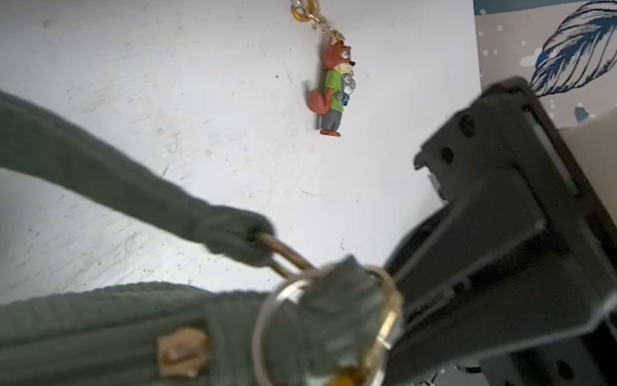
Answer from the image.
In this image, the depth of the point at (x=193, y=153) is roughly 0.31 meters.
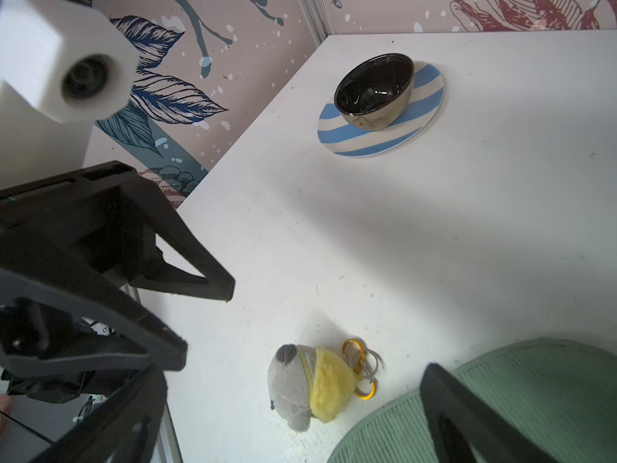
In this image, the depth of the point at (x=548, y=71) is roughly 0.34 meters.
